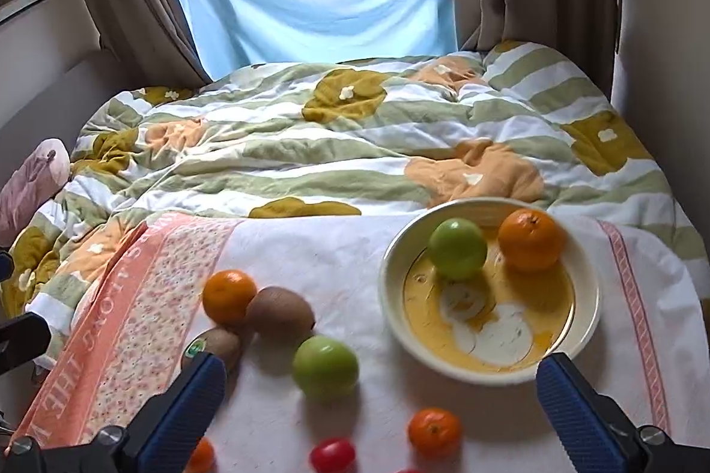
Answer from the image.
<question>Considering the gripper fingers open to 0.038m, is the green apple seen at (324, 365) narrow enough to fit between them? Answer yes or no.</question>
<answer>no</answer>
<question>In the picture, is the green apple further left or further right than the bowl seen at (487, 213)?</question>
<answer>left</answer>
<question>Which vertical direction in the frame gets the green apple over to the bowl seen at (487, 213)?</question>
<answer>up</answer>
